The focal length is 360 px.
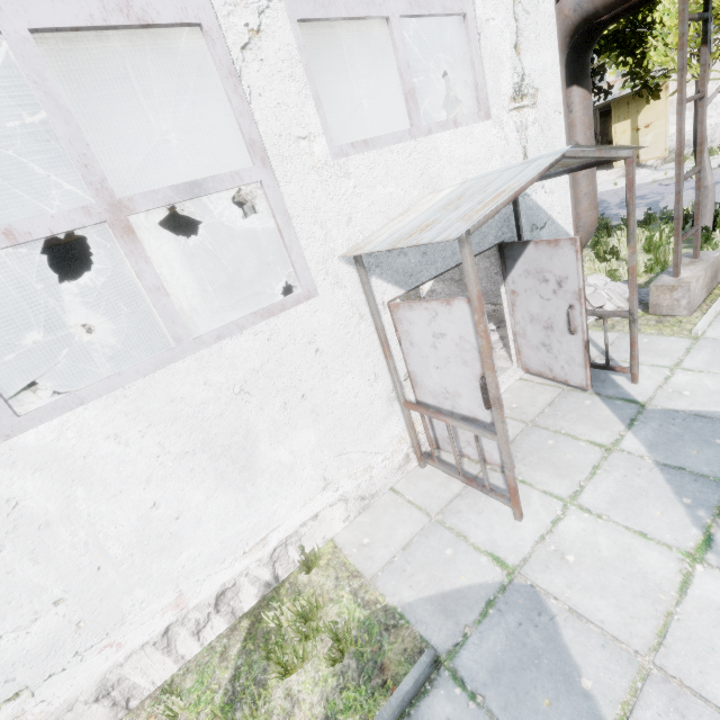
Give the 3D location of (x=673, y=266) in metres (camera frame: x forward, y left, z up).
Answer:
(6.29, -5.47, 1.64)

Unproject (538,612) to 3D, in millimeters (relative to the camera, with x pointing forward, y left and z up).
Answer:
(2979, -1475, -2090)

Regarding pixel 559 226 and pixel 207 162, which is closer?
pixel 559 226

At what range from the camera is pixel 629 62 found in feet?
30.5

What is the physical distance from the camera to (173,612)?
3.38 meters

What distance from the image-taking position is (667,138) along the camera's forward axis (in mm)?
21172

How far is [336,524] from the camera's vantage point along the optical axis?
4.34m

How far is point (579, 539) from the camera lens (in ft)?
11.2

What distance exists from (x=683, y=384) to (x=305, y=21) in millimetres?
6118

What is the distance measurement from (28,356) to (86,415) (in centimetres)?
1387

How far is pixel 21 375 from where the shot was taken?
10.6 meters

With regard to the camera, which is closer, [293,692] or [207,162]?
[293,692]

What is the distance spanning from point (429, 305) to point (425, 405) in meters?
1.46

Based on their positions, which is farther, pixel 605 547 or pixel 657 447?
pixel 657 447

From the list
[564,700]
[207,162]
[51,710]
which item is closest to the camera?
[564,700]

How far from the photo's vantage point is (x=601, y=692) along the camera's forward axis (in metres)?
2.45

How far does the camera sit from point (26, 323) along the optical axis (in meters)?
16.0

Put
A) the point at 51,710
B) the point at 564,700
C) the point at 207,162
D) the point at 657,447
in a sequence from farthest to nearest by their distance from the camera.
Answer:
the point at 207,162, the point at 657,447, the point at 51,710, the point at 564,700

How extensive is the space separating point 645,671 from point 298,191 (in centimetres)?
465

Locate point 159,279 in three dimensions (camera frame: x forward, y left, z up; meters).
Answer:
(2.95, 1.64, 0.66)

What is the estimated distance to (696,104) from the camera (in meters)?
8.54

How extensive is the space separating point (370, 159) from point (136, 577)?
461cm

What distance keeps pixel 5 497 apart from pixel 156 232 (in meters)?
19.0
